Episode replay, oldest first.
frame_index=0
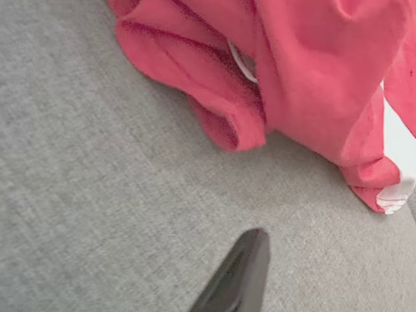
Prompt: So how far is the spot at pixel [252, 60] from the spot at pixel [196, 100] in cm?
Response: ~2.8 cm

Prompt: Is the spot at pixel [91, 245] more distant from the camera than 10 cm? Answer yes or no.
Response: yes

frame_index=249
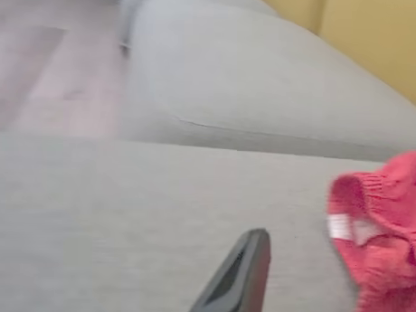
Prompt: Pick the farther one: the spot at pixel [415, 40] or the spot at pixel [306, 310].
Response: the spot at pixel [415, 40]

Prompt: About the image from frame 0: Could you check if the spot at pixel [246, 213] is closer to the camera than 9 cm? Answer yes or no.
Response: no

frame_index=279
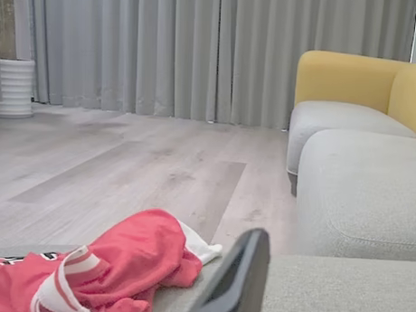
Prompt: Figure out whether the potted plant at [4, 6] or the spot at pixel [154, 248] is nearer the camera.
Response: the spot at pixel [154, 248]

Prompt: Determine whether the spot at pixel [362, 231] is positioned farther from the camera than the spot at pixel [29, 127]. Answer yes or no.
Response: no

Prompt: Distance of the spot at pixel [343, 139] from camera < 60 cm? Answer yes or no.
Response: no

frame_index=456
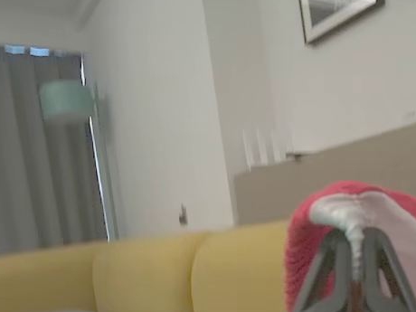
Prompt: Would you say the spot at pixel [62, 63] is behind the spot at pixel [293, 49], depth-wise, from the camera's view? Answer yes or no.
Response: yes

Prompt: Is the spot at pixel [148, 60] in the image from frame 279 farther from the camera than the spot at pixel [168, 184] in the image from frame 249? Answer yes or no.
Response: yes

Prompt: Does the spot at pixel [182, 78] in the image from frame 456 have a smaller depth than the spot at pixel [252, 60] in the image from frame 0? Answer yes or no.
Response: no

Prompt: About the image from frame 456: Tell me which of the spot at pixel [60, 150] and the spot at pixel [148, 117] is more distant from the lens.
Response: the spot at pixel [60, 150]

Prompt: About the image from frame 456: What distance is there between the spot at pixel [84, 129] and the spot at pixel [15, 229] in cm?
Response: ~82.3 cm

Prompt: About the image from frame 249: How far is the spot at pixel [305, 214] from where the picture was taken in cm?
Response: ~32.5 cm

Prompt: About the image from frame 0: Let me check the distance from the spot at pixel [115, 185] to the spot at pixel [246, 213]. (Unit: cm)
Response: ~6.3 cm

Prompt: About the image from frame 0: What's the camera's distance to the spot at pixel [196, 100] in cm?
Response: ~19.4 cm

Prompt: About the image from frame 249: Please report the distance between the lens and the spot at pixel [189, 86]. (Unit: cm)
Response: ~70.1 cm

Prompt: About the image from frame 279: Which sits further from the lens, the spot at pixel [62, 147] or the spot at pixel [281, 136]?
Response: the spot at pixel [281, 136]

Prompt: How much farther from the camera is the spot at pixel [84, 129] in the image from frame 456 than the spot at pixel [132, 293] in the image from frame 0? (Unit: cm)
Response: 348.1 cm

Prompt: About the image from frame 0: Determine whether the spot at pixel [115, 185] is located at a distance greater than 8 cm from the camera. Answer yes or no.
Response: yes

